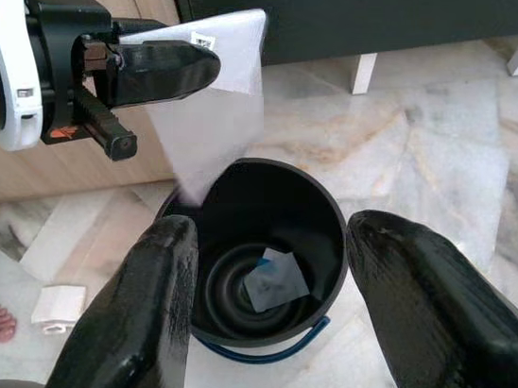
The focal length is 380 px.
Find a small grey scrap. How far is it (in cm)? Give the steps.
Position in the image: (277, 279)
Edge pixels: (248, 293), (300, 272)
Size in pixels = √((300 - 248)² + (293 - 272)²) = 56 px
True size ≈ 11.6 cm
Depth = focal length × true size / size in pixels = 380 × 11.6 / 56 = 78.7 cm
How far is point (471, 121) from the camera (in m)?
0.899
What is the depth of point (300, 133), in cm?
94.9
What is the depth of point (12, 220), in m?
0.954
